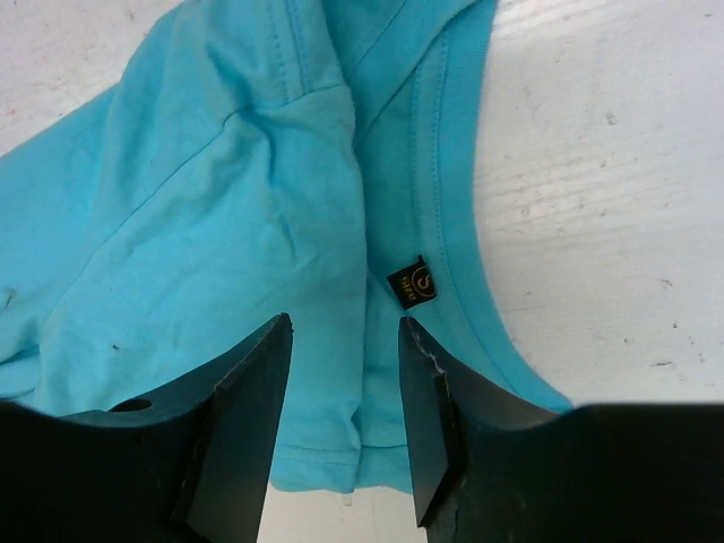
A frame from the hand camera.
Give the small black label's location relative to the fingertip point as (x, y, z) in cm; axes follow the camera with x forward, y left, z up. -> [2.9, -2.7, 1.5]
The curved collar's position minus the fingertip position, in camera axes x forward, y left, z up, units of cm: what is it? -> [1.9, -4.1, 4.5]
